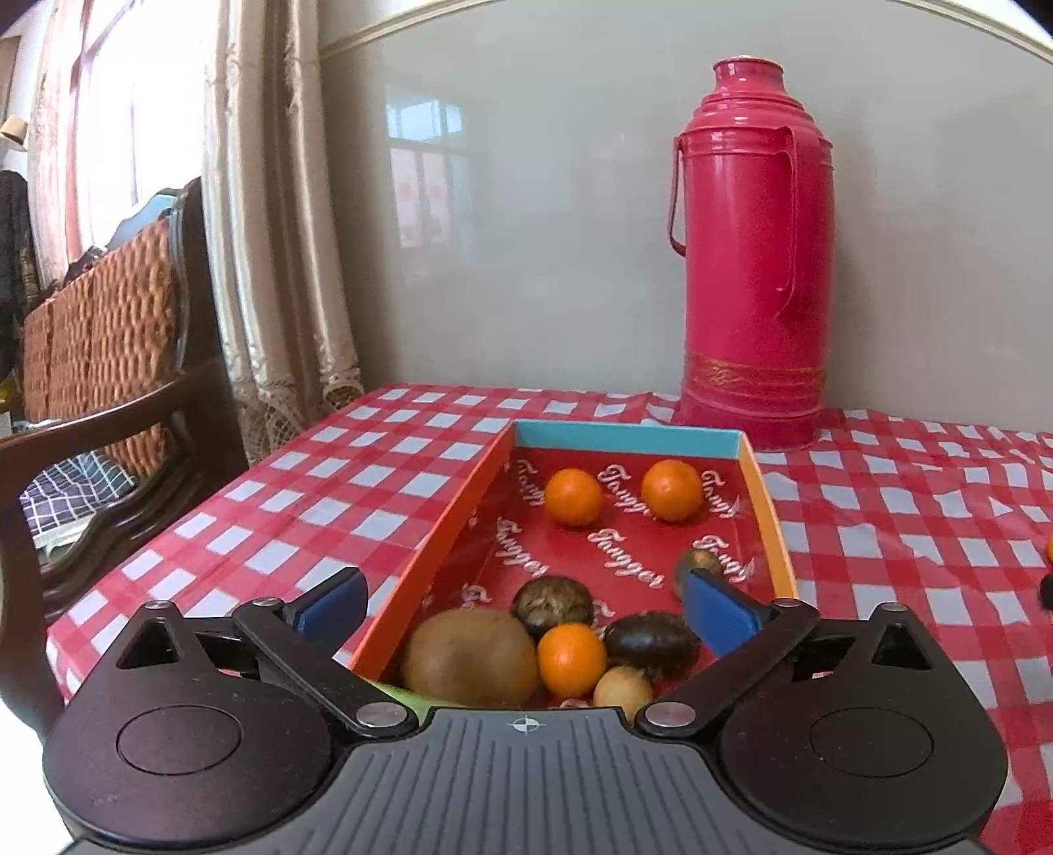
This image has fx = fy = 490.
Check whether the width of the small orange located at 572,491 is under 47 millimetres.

Yes.

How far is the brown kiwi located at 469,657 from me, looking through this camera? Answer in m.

0.179 metres.

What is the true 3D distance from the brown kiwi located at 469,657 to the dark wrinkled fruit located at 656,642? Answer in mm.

77 millimetres.

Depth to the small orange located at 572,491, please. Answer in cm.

30.2 centimetres.

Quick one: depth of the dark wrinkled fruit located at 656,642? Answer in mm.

189 millimetres.

